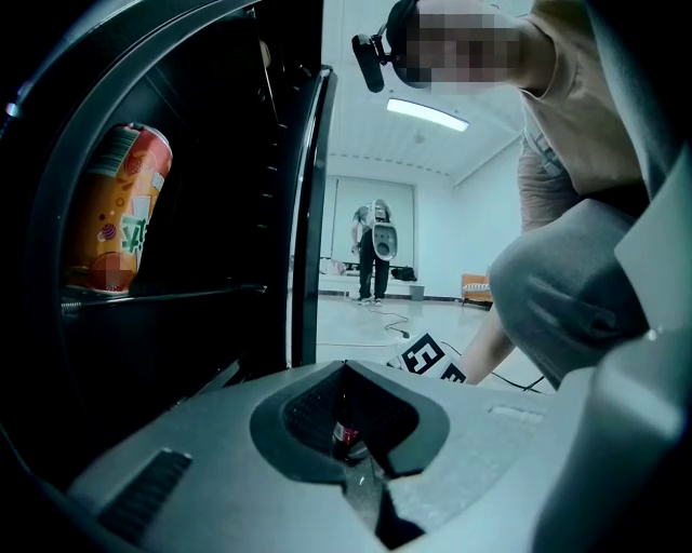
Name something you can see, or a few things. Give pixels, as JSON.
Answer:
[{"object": "bottle", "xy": [347, 435]}]

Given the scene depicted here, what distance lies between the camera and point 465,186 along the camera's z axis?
10.604ft

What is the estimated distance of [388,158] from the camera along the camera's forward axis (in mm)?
3275

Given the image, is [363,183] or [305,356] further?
[363,183]

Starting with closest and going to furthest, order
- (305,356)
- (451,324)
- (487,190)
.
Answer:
(305,356), (451,324), (487,190)

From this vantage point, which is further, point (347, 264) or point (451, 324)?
point (347, 264)

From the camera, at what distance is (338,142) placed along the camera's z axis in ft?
9.49

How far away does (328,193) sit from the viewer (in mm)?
3601

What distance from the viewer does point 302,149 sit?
1.127 feet

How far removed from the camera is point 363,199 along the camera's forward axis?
144.58 inches

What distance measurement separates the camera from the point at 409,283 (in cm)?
344.2

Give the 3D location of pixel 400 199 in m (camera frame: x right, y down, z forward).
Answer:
(1.325, -1.910, 3.708)

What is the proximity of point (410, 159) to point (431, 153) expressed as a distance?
0.52 metres

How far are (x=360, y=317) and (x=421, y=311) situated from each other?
0.97 metres

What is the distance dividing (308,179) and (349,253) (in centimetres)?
330.8

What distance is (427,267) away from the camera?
357.3 cm

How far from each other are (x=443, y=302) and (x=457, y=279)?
104.2 centimetres

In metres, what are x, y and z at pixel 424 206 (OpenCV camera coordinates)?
(1.882, -1.694, 3.578)
